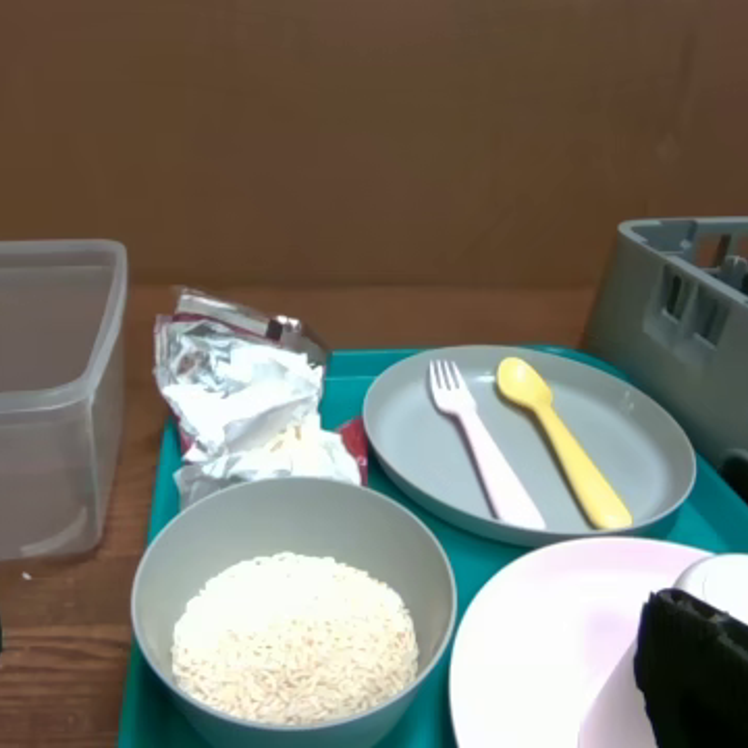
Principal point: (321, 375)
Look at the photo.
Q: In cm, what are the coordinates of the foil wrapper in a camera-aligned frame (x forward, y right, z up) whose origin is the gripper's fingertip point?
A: (28.7, -4.6, 3.5)
